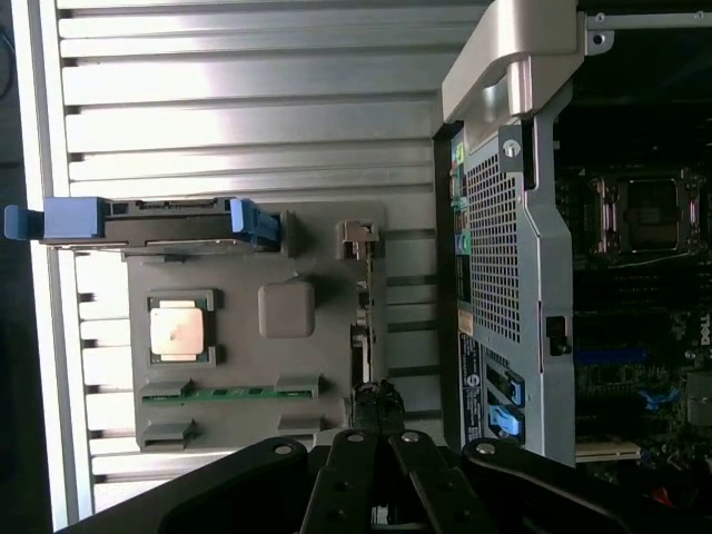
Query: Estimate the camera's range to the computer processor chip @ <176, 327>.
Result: 0.352m
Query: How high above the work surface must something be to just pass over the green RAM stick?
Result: 0.035m
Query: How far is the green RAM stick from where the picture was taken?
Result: 0.351m
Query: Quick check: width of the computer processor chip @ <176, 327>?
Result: 0.042m
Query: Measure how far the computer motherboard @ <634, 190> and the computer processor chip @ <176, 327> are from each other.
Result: 0.394m
